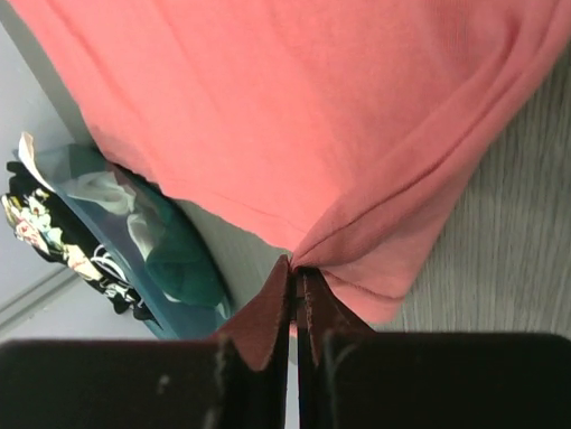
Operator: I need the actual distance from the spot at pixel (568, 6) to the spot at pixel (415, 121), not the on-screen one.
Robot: It's about 6 cm.
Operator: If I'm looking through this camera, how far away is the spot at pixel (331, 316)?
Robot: Approximately 9 cm.
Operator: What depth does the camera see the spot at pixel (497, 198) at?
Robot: Depth: 14 cm.
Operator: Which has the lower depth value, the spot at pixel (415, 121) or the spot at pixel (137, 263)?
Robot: The spot at pixel (415, 121) is closer.
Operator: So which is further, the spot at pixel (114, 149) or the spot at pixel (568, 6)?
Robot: The spot at pixel (114, 149) is further away.
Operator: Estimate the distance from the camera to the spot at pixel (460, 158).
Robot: That's 13 cm.
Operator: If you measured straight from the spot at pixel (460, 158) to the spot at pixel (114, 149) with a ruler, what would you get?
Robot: I get 41 cm.
